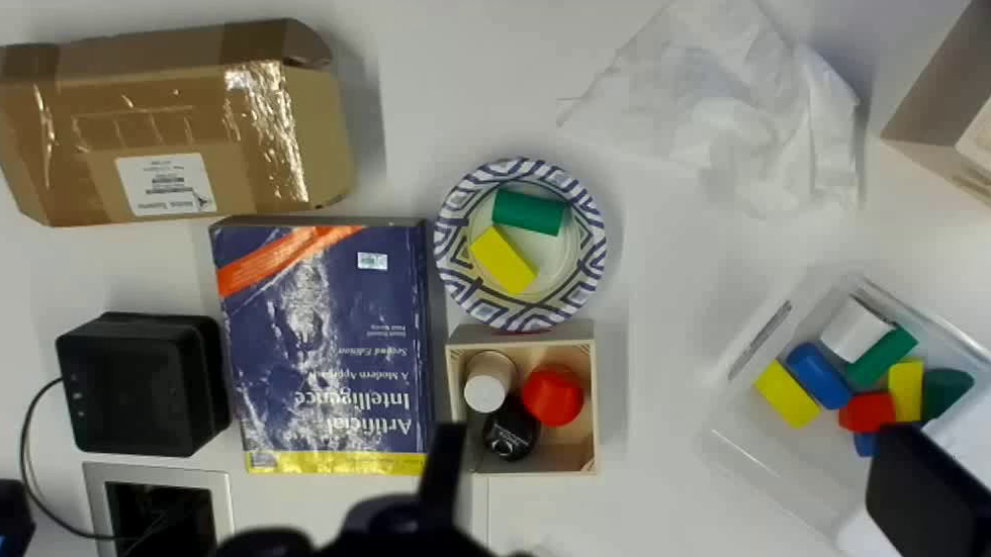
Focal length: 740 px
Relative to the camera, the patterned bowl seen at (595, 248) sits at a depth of 64.7 cm.
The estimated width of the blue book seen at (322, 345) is 19.6 cm.
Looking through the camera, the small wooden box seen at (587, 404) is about 71.7 cm away.
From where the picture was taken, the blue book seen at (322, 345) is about 68.3 cm away.
